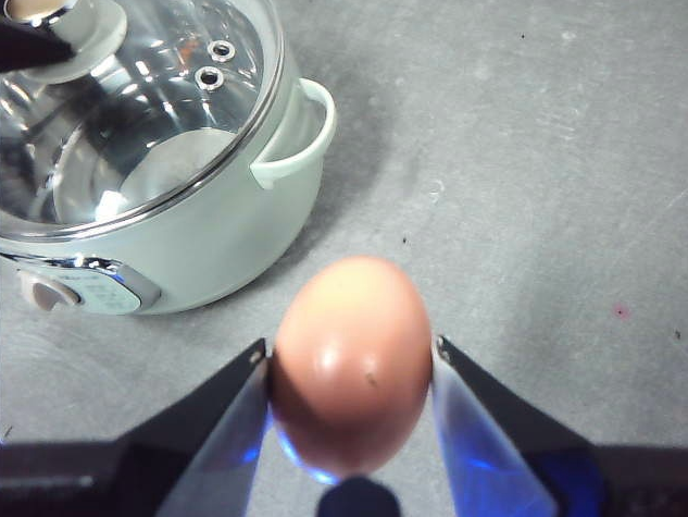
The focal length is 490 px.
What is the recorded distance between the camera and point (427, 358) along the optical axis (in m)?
0.12

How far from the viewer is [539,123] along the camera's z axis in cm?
41.1

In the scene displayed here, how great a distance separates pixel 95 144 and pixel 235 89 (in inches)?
5.08

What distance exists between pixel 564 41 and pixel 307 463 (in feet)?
1.52

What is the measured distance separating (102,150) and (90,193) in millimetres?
43

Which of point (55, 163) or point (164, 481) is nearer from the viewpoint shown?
point (164, 481)

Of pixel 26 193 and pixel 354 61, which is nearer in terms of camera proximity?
pixel 26 193

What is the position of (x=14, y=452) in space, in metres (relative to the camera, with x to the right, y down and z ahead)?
(-0.038, 0.022, 0.056)

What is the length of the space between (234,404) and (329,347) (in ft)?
0.08

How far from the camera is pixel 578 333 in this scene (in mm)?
334

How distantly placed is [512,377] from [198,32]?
336 millimetres

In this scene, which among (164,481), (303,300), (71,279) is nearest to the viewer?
(164,481)

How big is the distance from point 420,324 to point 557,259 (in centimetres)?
27.4

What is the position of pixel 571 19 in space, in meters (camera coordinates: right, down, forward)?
(0.212, -0.224, 0.456)

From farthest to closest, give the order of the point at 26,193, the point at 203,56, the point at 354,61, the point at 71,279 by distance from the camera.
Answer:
the point at 354,61
the point at 203,56
the point at 26,193
the point at 71,279

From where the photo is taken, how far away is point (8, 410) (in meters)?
0.37

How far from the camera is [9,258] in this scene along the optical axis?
284 mm

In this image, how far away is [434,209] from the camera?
15.45 inches

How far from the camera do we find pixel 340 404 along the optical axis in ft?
0.35

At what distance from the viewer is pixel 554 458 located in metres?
0.07

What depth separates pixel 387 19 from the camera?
1.620 ft

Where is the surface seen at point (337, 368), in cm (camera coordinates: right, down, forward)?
(-0.1, 2.4, 10.8)

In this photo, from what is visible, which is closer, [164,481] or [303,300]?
[164,481]
